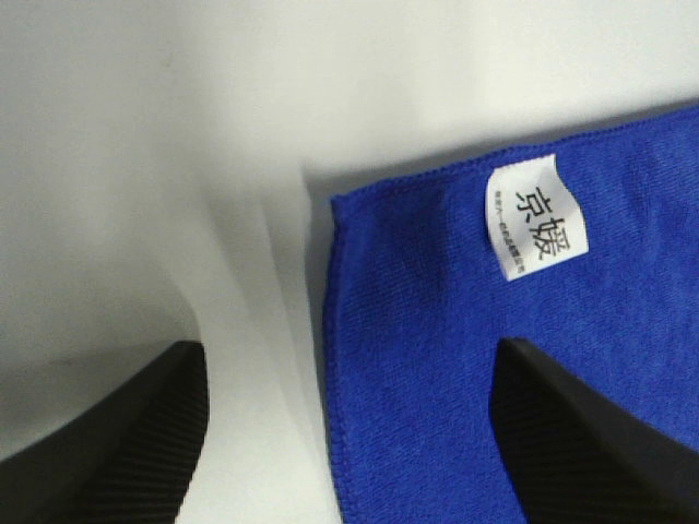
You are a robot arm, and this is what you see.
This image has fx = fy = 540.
- Relative to the hand, does the deep royal-blue plush towel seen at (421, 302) fall on the left or right?
- I'd say right.
- Up or down from the gripper's aim in the wrist cam: how far to the deep royal-blue plush towel (m)?
- Around 0.004 m up, I think.
- how far ahead along the gripper direction is the deep royal-blue plush towel
(in m)
- 0.029 m or so.
